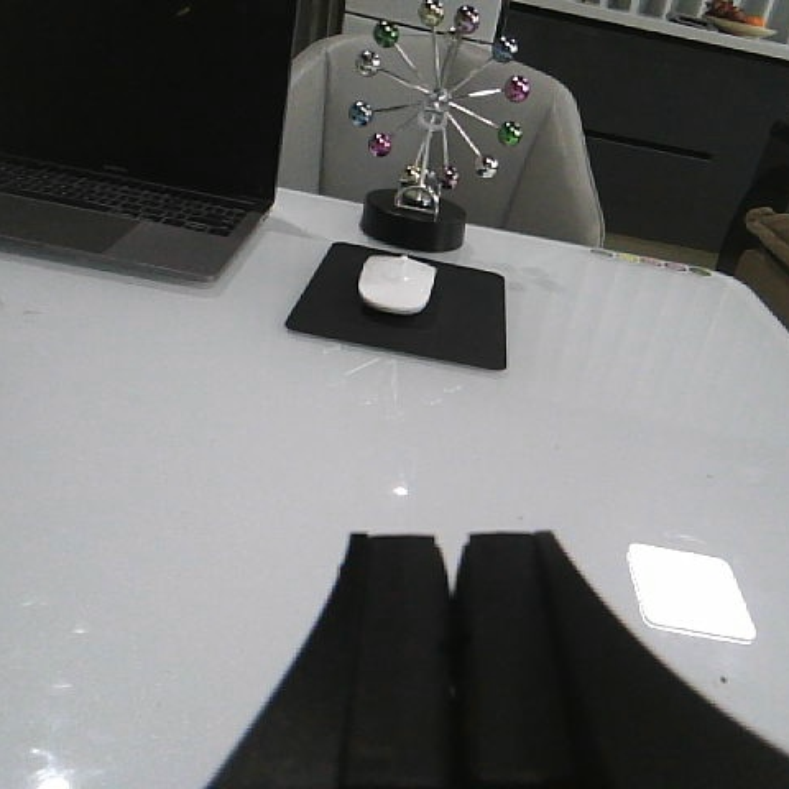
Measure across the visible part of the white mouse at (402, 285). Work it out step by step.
Real size: about 5.7 cm
Endpoints: (362, 274), (430, 293)
Size in the image = sqrt((430 - 362)^2 + (293 - 274)^2) = 71 px
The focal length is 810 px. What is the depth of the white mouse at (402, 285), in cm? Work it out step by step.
Distance = focal length * real size / size in the image = 810 * 5.7 / 71 = 65.0 cm
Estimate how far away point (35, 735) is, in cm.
27.3
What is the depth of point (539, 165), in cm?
100.5
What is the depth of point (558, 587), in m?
0.099
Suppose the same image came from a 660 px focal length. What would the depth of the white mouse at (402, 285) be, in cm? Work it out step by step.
Distance = focal length * real size / size in the image = 660 * 5.7 / 71 = 53.0 cm
